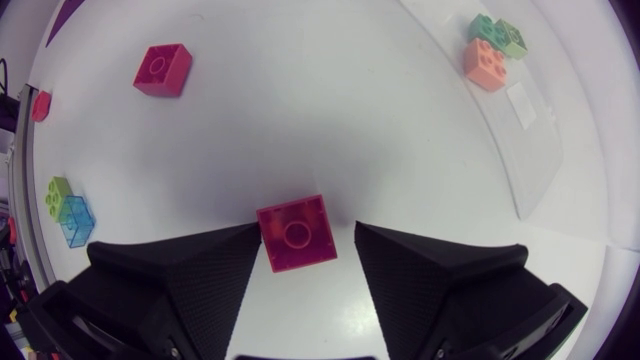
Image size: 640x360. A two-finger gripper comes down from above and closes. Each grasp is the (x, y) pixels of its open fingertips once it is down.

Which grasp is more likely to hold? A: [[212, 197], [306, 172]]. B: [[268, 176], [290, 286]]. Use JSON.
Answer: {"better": "B", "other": "misses"}

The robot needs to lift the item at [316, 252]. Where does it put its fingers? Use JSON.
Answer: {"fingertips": [[249, 241], [347, 217]]}

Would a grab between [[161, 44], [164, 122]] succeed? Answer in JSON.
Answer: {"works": true}

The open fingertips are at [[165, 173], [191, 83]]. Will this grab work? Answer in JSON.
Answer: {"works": false, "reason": "finger_hits_object"}

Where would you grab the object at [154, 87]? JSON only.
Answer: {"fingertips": [[149, 114], [181, 41]]}

